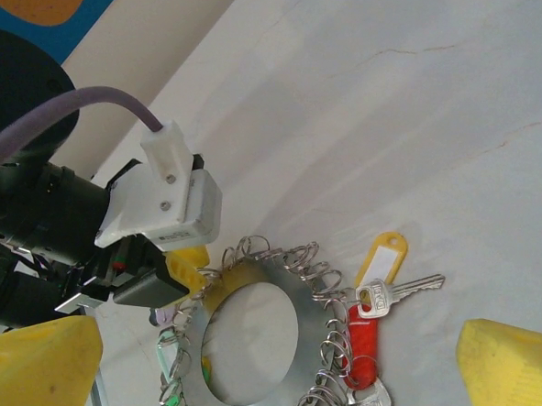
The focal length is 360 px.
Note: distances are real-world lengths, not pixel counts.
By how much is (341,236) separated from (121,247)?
0.149 meters

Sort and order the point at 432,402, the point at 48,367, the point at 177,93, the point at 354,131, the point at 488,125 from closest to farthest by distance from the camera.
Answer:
the point at 48,367 < the point at 432,402 < the point at 488,125 < the point at 354,131 < the point at 177,93

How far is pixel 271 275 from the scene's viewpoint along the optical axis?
27.8 centimetres

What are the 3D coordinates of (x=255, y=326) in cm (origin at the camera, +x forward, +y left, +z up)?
(26.6, 1.1, -9.2)

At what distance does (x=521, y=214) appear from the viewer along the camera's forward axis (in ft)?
0.644

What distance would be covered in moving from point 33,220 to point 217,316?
0.152 metres

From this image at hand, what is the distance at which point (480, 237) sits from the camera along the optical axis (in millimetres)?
204

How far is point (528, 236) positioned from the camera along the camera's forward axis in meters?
0.189

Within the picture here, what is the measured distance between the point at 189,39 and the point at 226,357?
654mm

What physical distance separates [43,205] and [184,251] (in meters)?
0.113

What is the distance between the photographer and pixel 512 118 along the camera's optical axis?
227 mm

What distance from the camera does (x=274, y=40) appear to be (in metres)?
0.473

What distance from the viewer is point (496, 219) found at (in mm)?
203

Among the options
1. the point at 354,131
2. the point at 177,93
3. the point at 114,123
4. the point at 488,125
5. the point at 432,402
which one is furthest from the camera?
the point at 114,123

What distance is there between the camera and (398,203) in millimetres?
246

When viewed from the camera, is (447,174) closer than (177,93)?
Yes

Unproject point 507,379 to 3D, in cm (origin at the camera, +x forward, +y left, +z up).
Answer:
(7.5, -5.0, -3.8)

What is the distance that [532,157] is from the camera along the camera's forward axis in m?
0.208

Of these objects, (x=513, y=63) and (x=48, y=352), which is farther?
(x=513, y=63)

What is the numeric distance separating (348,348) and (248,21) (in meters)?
0.510

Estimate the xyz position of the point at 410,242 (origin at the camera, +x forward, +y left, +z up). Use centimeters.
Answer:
(22.7, -8.8, -2.5)

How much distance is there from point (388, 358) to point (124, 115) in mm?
681

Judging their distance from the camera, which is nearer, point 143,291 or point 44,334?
point 44,334
